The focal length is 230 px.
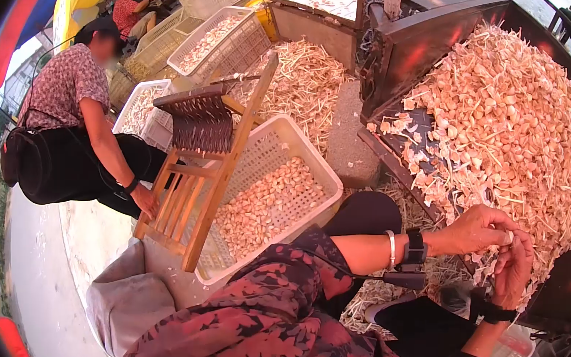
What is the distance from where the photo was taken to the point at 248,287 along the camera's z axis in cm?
20.5

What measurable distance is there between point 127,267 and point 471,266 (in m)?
1.121

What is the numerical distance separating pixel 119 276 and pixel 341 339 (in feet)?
2.972

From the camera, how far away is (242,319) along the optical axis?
12.2 centimetres

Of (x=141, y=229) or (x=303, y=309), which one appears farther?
(x=141, y=229)

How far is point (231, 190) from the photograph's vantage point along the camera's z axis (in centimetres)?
84.4

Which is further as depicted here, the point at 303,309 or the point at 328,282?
the point at 328,282

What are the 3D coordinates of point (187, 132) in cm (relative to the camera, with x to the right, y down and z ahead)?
(-33.7, -15.5, 70.3)

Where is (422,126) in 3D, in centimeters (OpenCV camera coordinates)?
(29.9, -11.9, 42.2)

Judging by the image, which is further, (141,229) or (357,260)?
(141,229)

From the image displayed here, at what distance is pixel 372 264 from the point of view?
0.278m

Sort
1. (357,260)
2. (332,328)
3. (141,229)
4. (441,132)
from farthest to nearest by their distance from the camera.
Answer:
(141,229)
(441,132)
(357,260)
(332,328)

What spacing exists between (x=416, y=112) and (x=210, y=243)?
0.741m

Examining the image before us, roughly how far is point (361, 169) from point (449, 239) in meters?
0.425

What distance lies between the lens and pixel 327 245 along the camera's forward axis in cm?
30.1

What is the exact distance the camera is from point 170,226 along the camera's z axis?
596 mm

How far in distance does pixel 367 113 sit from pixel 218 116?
0.414 metres

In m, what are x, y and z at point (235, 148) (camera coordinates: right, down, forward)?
(-0.147, -0.087, 0.641)

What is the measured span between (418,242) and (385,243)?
0.155 ft

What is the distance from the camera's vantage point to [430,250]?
0.250 meters

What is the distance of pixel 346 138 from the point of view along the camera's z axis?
26.95 inches

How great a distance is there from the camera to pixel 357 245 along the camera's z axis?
28.8 centimetres

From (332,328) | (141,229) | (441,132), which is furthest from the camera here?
(141,229)
